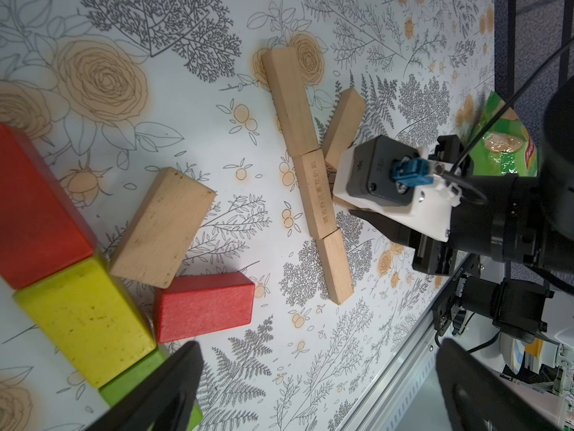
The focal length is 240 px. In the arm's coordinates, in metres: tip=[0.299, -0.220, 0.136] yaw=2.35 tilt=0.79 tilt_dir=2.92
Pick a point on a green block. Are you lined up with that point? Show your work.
Green block: at (129, 379)
Spot straight below the gripper: (230, 286)
Gap right in the image ≈ -0.056 m
Gap up in the image ≈ -0.036 m
Image right, in the arm's axes = (cos(yaw), sin(yaw)) = (cos(2.35), sin(2.35)) = (-0.703, 0.711)
Image up, in the arm's axes = (-sin(yaw), cos(yaw)) = (-0.711, -0.703)
Move = gap right * image right + gap up * image up = -0.056 * (-0.703, 0.711) + (-0.036) * (-0.711, -0.703) = (0.065, -0.015) m
Target = tip + move = (0.299, -0.220) + (0.065, -0.015) = (0.364, -0.235) m
Length of the move = sqrt(0.065^2 + (-0.015)^2) = 0.067 m
Lined up (within 0.02 m)? 0.067 >= 0.02, so no
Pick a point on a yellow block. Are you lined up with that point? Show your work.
Yellow block: at (79, 304)
Spot straight below the gripper: (230, 286)
Gap right in the image ≈ -0.073 m
Gap up in the image ≈ 0.010 m (measured parallel to the ground, though from here the point appears below the landing spot)
Image right, in the arm's axes = (cos(yaw), sin(yaw)) = (cos(2.35), sin(2.35)) = (-0.703, 0.711)
Image up, in the arm's axes = (-sin(yaw), cos(yaw)) = (-0.711, -0.703)
Move = gap right * image right + gap up * image up = -0.073 * (-0.703, 0.711) + 0.010 * (-0.711, -0.703) = (0.044, -0.059) m
Target = tip + move = (0.299, -0.220) + (0.044, -0.059) = (0.343, -0.279) m
Length of the move = sqrt(0.044^2 + (-0.059)^2) = 0.074 m
Lined up (within 0.02 m)? 0.074 >= 0.02, so no
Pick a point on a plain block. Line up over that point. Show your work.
Plain block: at (148, 256)
Spot straight below the gripper: (230, 286)
Gap right in the image ≈ -0.045 m
Gap up in the image ≈ 0.027 m
Image right, in the arm's axes = (cos(yaw), sin(yaw)) = (cos(2.35), sin(2.35)) = (-0.703, 0.711)
Image up, in the arm's axes = (-sin(yaw), cos(yaw)) = (-0.711, -0.703)
Move = gap right * image right + gap up * image up = -0.045 * (-0.703, 0.711) + 0.027 * (-0.711, -0.703) = (0.012, -0.051) m
Target = tip + move = (0.299, -0.220) + (0.012, -0.051) = (0.311, -0.271) m
Length of the move = sqrt(0.012^2 + (-0.051)^2) = 0.052 m
Already lined up (within 0.02 m)? 0.052 >= 0.02, so no
